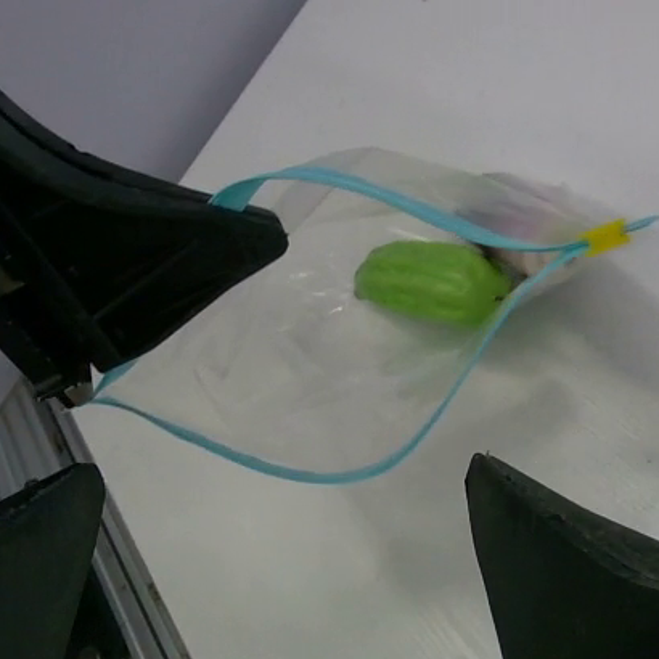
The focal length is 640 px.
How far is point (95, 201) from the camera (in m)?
0.198
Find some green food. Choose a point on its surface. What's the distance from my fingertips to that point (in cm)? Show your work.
Where the fingertips would meet: at (283, 472), depth ≈ 14.9 cm
Green food: at (425, 280), depth ≈ 36.4 cm
Ahead = object depth - fingertip depth = 36.4 - 14.9 = 21.5 cm
Right of the fingertips ≈ 7.4 cm
Down from the fingertips ≈ -8.2 cm
Total distance = √(ahead² + right² + down²) = √(21.5² + 7.4² + (-8.2)²) = 24.2 cm
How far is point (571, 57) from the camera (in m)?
0.433
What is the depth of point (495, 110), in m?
0.458
